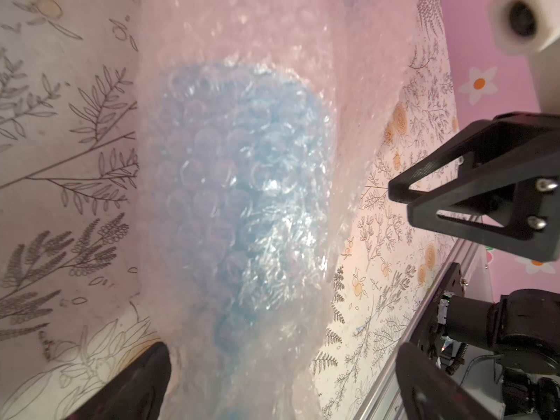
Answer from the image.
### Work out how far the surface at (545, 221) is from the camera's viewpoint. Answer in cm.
About 11.2 centimetres.

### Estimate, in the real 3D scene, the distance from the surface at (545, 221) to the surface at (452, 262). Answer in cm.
About 34.1 centimetres.

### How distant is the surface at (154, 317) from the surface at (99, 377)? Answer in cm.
About 3.3 centimetres.

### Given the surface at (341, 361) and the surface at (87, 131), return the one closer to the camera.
The surface at (87, 131).

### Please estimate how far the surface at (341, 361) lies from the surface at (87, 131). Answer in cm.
About 25.1 centimetres.

